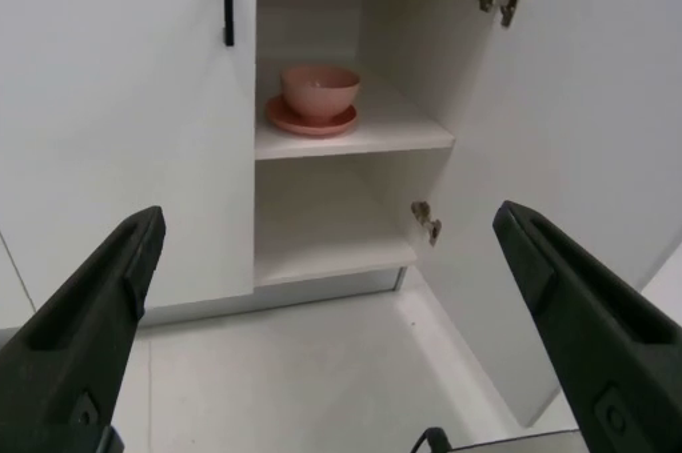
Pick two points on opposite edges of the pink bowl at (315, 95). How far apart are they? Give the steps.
Actual size: about 12.0 cm
Endpoints: (283, 95), (355, 95)
Size in the image = 355 - 283 = 72 px
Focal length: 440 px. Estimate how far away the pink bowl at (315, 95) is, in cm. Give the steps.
Depth = focal length * actual size / size in the image = 440 * 12.0 / 72 = 73.3 cm
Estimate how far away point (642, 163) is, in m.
0.489
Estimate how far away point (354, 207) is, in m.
1.024
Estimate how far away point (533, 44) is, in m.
0.589
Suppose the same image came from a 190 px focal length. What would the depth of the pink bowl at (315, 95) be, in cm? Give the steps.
Depth = focal length * actual size / size in the image = 190 * 12.0 / 72 = 31.7 cm
